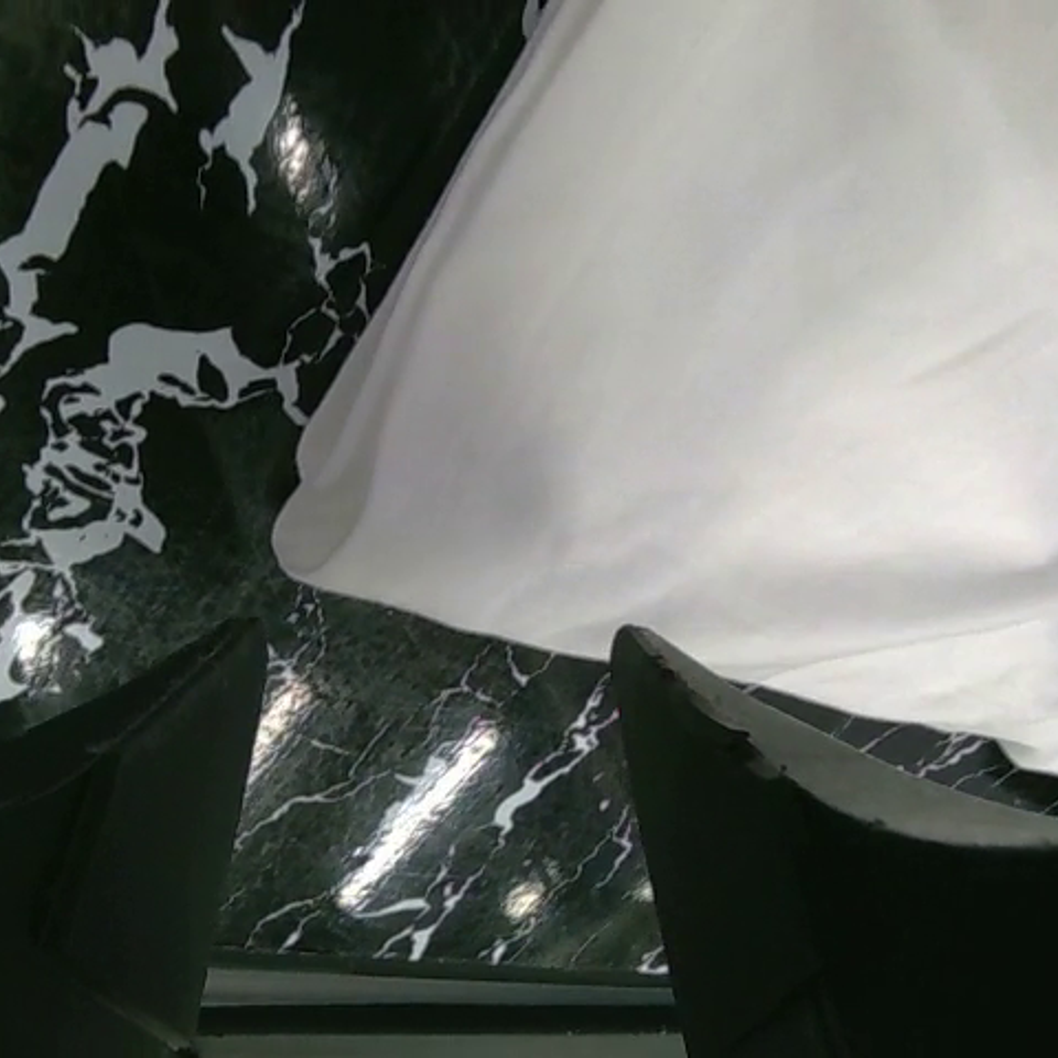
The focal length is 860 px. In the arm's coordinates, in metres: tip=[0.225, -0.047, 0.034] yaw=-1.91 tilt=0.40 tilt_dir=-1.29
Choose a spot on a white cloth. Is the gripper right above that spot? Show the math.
White cloth: at (750, 358)
Going straight down, the gripper lands at: (395, 559)
Error right in the image ≈ 0.072 m
Error up in the image ≈ 0.034 m
Image right, in the arm's axes = (cos(yaw), sin(yaw)) = (cos(-1.91), sin(-1.91)) = (-0.333, -0.943)
Image up, in the arm's axes = (-sin(yaw), cos(yaw)) = (0.943, -0.333)
Move = error right * image right + error up * image up = 0.072 * (-0.333, -0.943) + 0.034 * (0.943, -0.333) = (0.008, -0.079) m
Goal = tip + move = (0.225, -0.047) + (0.008, -0.079) = (0.233, -0.126) m
Distance to move = sqrt(0.008^2 + (-0.079)^2) = 0.079 m
Lined up (within 0.02 m)? 0.079 >= 0.02, so no
